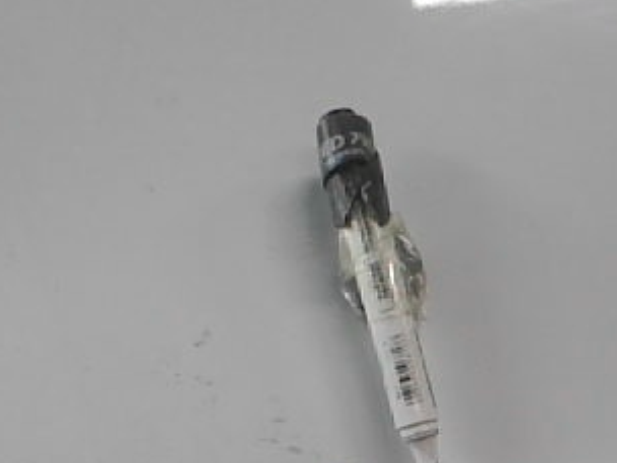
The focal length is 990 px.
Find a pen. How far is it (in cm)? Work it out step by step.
Pixel: (382, 275)
Edge pixels: (328, 114), (437, 442)
Size in the image = √((437 − 328)² + (442 − 114)²) = 346 px
Actual size ≈ 11.7 cm
Depth = focal length × actual size ÷ size in the image = 990 × 11.7 ÷ 346 = 33.5 cm
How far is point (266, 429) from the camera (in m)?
0.35
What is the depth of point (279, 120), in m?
0.37
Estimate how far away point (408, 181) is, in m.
0.36
